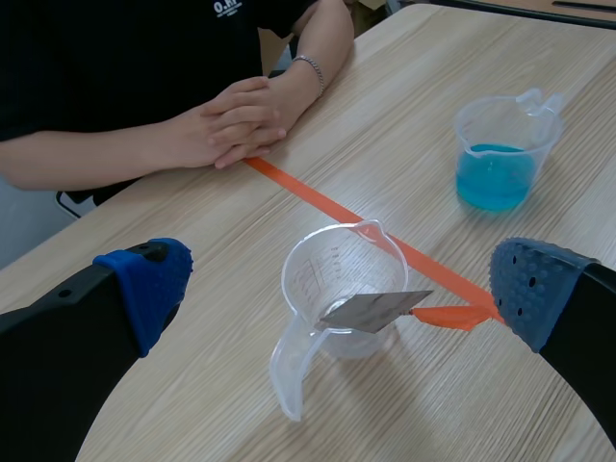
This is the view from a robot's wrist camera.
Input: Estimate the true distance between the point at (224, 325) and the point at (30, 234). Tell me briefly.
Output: Estimated: 57.0cm.
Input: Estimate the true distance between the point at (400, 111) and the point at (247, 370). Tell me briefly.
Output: Estimated: 40.6cm.
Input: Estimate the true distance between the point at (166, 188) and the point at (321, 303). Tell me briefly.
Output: Estimated: 29.4cm.
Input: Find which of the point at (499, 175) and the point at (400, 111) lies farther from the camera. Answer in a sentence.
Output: I think the point at (400, 111).
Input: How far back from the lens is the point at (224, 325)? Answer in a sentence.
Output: It's 36.9cm away.
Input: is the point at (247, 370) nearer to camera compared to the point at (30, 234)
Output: yes
